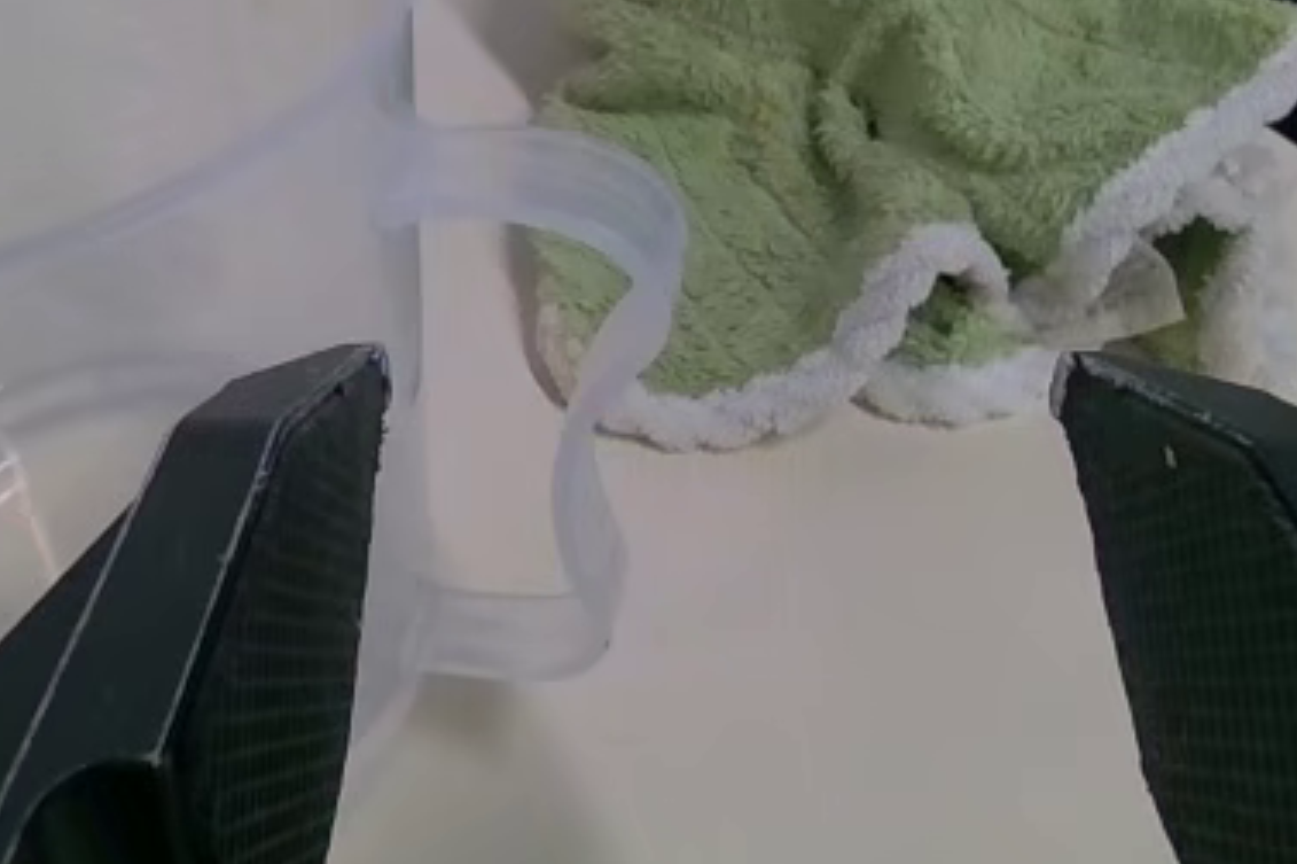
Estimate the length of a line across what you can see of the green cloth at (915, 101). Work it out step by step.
Actual size ≈ 13.0 cm
Opposite edges: (559, 89), (1281, 114)
Apparent size = √((1281 − 559)² + (114 − 89)²) = 722 px
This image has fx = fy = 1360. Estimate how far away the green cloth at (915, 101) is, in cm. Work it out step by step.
Distance from the camera = focal length × actual size ÷ apparent size = 1360 × 13.0 ÷ 722 = 24.5 cm
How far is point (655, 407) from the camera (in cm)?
22.6
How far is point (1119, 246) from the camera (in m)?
0.222
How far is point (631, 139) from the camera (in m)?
0.266
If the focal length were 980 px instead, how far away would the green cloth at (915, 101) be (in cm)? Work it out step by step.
Distance from the camera = focal length × actual size ÷ apparent size = 980 × 13.0 ÷ 722 = 17.6 cm
